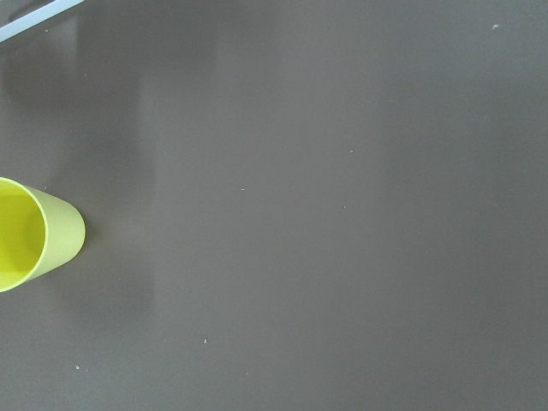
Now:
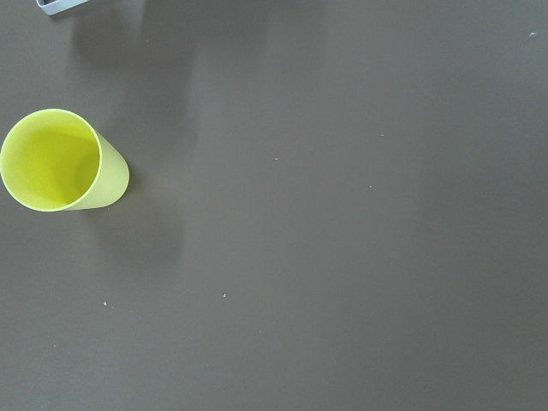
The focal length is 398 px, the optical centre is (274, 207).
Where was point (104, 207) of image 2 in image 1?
[63, 265]
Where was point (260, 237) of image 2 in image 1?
[236, 275]
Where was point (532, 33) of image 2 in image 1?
[495, 26]
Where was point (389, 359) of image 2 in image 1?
[383, 383]
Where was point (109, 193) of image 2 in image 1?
[65, 251]
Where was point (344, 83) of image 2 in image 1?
[305, 99]
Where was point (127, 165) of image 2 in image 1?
[80, 216]
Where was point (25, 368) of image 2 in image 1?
out of view
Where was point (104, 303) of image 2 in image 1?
[77, 367]
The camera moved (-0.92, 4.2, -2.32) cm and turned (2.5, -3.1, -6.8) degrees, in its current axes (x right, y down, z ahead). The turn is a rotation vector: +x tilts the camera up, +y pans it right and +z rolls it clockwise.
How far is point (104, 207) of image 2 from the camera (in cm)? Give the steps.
Match in image 1: (63, 265)
Lens distortion: small
Without the rotation = (63, 265) rotated by (-2.5, 3.1, 6.8) degrees = (82, 257)
Parallax in y = 257 - 207 = 50 px
Pixels from centre = 257 - 207 = 50 px
Depth = (focal length · move down - pixels from centre · move ahead) / parallax = (398 · 4.2 - 50 · (-2.32)) / 50 = (1671.6 - (-116)) / 50 = 1787.6 / 50 = 35.8 cm
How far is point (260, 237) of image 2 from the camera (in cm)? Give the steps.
Match in image 1: (236, 275)
Lens distortion: small
Without the rotation = (236, 275) rotated by (-2.5, 3.1, 6.8) degrees = (249, 289)
Parallax in y = 289 - 237 = 52 px
Pixels from centre = 289 - 207 = 82 px
Depth = (focal length · move down - pixels from centre · move ahead) / parallax = (398 · 4.2 - 82 · (-2.32)) / 52 = (1671.6 - (-190.24)) / 52 = 1861.84 / 52 = 35.8 cm
